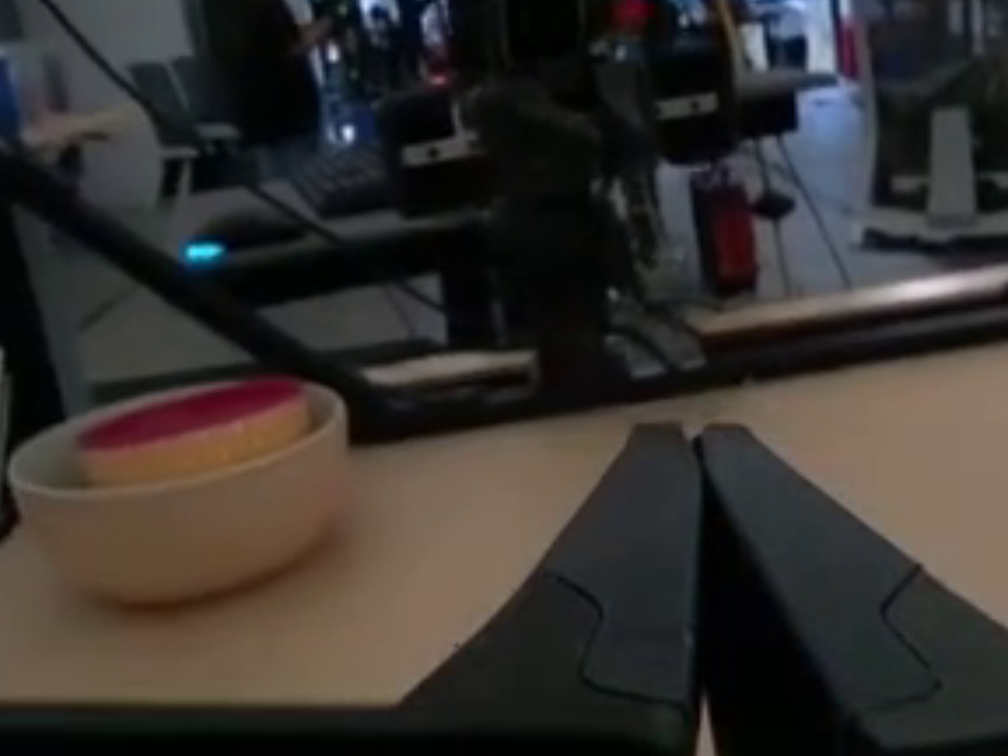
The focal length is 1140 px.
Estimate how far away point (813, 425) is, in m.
0.666
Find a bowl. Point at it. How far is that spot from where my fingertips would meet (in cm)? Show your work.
Where the fingertips would meet: pixel (691, 467), depth ≈ 10.9 cm
Bowl: pixel (162, 544), depth ≈ 53.4 cm
Forward = object depth - fingertip depth = 53.4 - 10.9 = 42.5 cm
Right of the fingertips ≈ -20.8 cm
Down from the fingertips ≈ 10.9 cm
Distance = sqrt(forward^2 + right^2 + down^2) = sqrt(42.5^2 + (-20.8)^2 + 10.9^2) = 48.6 cm
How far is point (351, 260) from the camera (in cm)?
110.4
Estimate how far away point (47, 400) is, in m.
0.715
